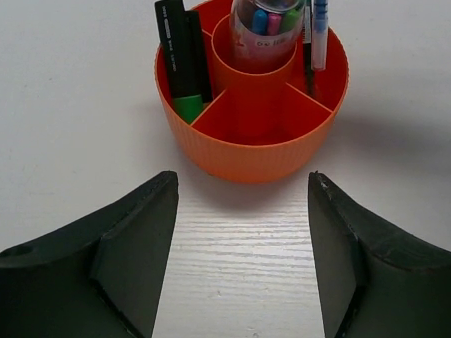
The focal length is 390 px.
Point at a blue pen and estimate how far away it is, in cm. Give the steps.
Position in the image: (259, 22)
Edges: (260, 9), (260, 34)
Apparent span = 34 − 9 = 25 px
True span ≈ 1.5 cm
Distance from the camera = focal length × true span / apparent span = 390 × 1.5 / 25 = 23.4 cm
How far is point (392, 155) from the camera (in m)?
0.379
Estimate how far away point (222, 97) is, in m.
0.290
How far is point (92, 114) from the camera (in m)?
0.384
